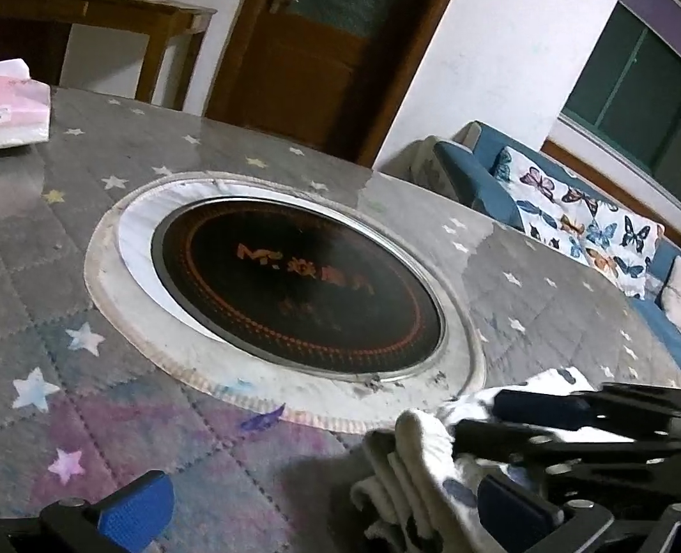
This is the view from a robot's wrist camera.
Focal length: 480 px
the spot at pixel (x=35, y=428) distance from lens (millimeters) = 161
estimated depth of the spot at pixel (x=137, y=263) (millimeters) = 291
the spot at pixel (x=141, y=392) distance from viewpoint (millimeters) = 203
lens-to-spot at pixel (x=249, y=458) distance (millimeters) = 197
deeper of the spot at pixel (x=154, y=131) and the spot at pixel (x=559, y=246) = spot at pixel (x=559, y=246)
Euclidean distance the spot at pixel (x=559, y=246) to the spot at pixel (x=137, y=263) (millimeters) = 2115
